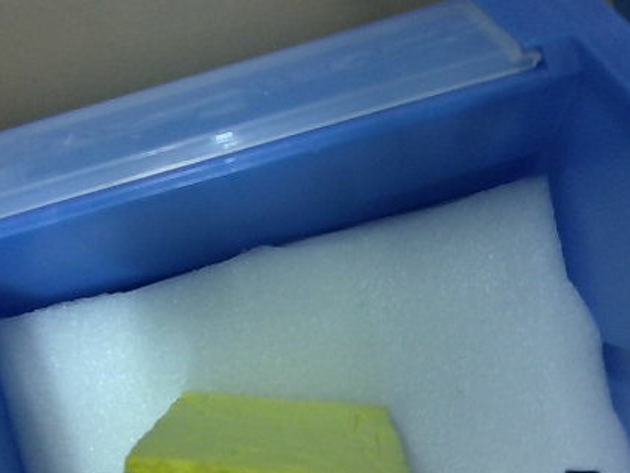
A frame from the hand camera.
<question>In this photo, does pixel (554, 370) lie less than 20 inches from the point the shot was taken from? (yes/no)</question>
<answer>Yes</answer>
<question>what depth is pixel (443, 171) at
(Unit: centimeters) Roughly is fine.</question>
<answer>19 centimeters</answer>
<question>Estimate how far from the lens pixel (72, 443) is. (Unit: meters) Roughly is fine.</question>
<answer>0.20 meters</answer>
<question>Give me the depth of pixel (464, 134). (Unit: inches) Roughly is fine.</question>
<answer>7 inches</answer>
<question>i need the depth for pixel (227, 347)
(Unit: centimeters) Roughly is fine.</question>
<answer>20 centimeters</answer>
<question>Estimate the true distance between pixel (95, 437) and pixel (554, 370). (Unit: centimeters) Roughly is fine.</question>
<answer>13 centimeters</answer>
